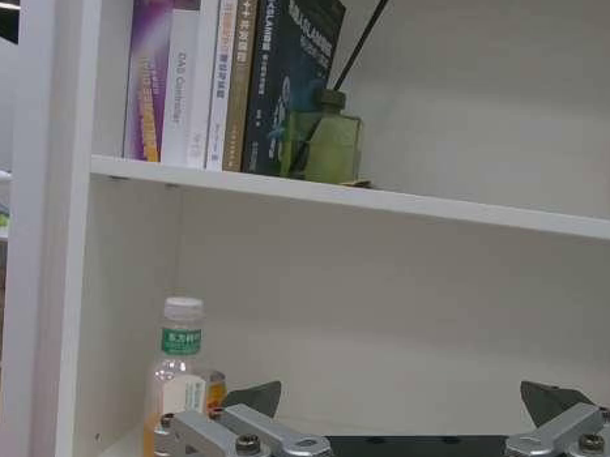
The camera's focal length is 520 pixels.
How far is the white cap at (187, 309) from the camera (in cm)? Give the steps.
True span ≈ 3.9 cm
Edges: (165, 309), (203, 309)
Span in the image = 203 - 165 = 38 px
Depth = focal length × true span / span in the image = 520 × 3.9 / 38 = 53.4 cm
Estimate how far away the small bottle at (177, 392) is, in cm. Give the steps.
True span ≈ 5.9 cm
Edges: (148, 390), (205, 395)
Span in the image = √((205 - 148)² + (395 - 390)²) = 57 px
Depth = focal length × true span / span in the image = 520 × 5.9 / 57 = 53.8 cm
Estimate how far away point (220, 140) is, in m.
0.560
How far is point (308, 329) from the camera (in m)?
0.774
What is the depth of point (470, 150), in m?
0.740
